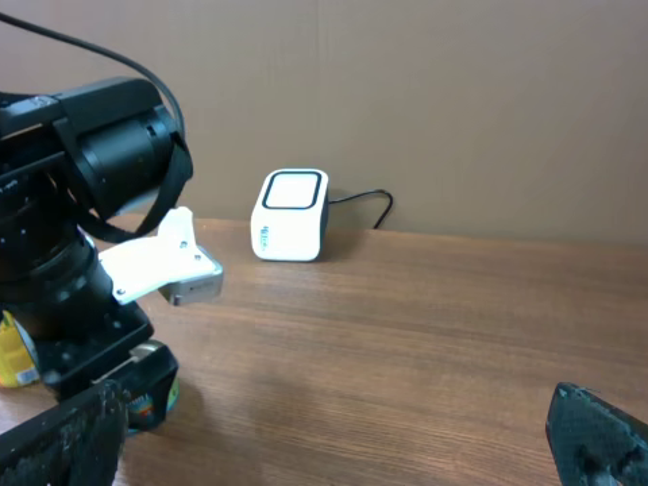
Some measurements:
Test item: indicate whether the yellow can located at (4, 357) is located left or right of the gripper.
left

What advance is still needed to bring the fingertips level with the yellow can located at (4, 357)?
20.6 centimetres

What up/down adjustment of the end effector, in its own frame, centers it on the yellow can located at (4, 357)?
down: 15.9 centimetres

